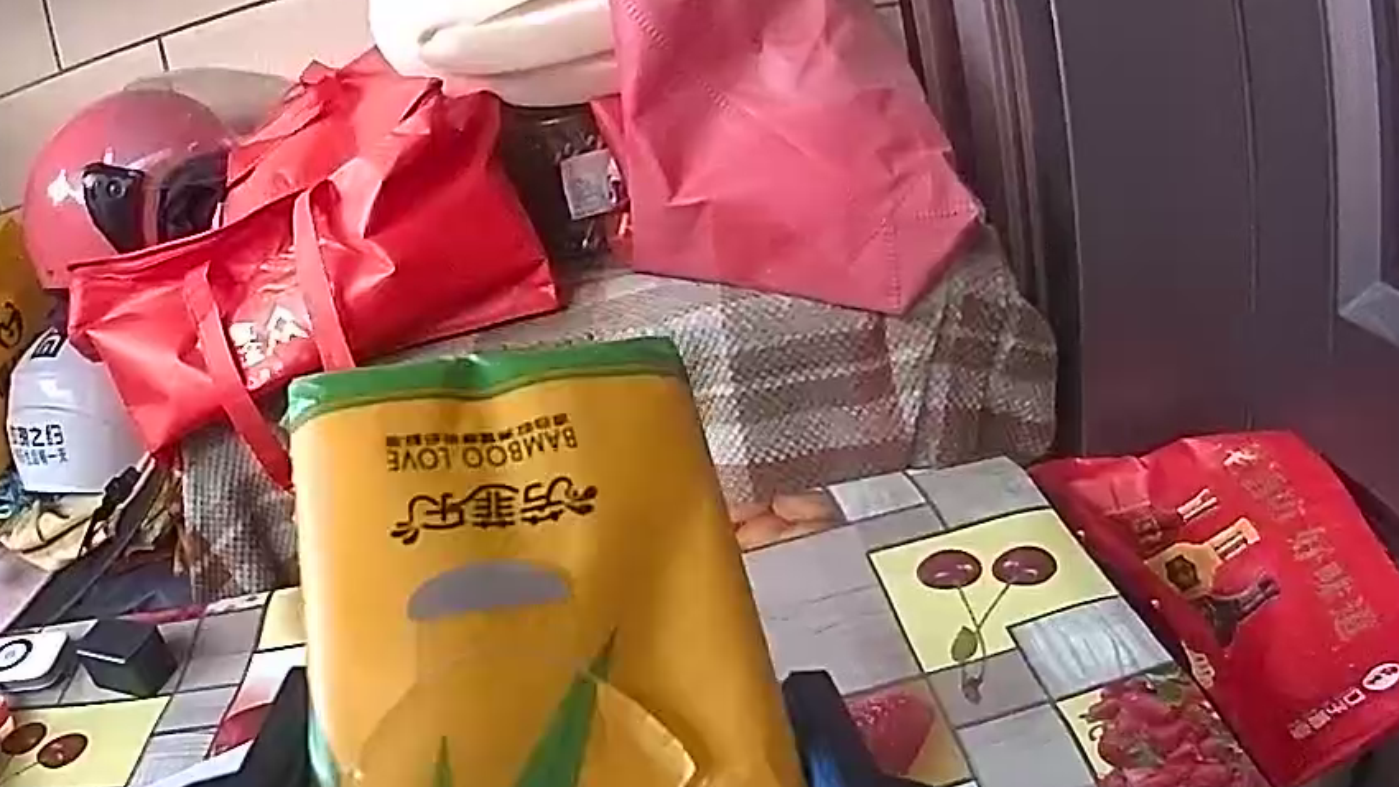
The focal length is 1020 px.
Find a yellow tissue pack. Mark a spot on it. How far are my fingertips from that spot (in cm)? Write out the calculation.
Where the fingertips would meet: at (569, 708), depth ≈ 12.9 cm
Yellow tissue pack: at (540, 649), depth ≈ 10.1 cm
Ahead = object depth - fingertip depth = 10.1 - 12.9 = -2.8 cm
Right of the fingertips ≈ -0.3 cm
Down from the fingertips ≈ -1.4 cm
Distance = √(ahead² + right² + down²) = √((-2.8)² + (-0.3)² + (-1.4)²) = 3.1 cm
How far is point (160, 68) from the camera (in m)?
1.048
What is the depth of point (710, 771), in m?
0.095
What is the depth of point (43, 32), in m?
1.028
